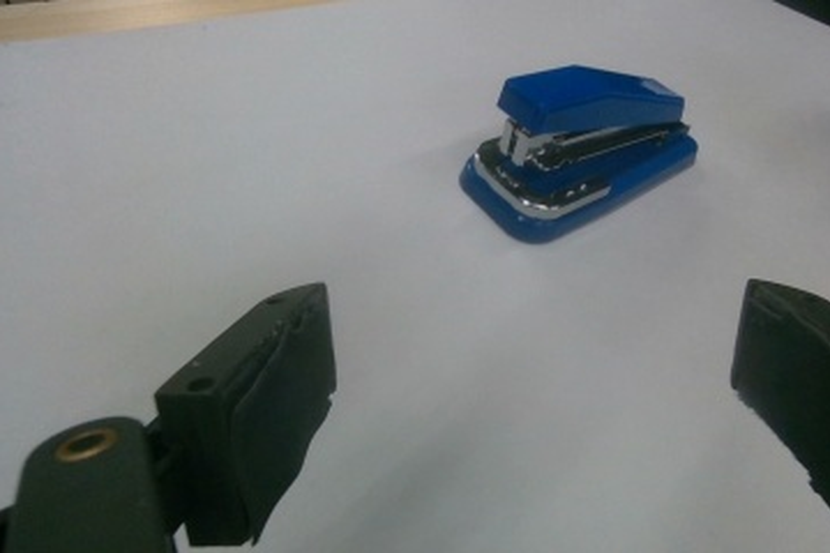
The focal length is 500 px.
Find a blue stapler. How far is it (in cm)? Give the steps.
Position in the image: (593, 141)
Edge pixels: (537, 72), (606, 210)
Span in pixels = √((606 - 537)² + (210 - 72)²) = 154 px
Physical span ≈ 7.0 cm
Distance from the camera = focal length · physical span / span in pixels = 500 · 7.0 / 154 = 22.7 cm
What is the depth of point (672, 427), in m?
0.170
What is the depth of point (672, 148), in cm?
26.7
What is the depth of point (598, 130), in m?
0.230
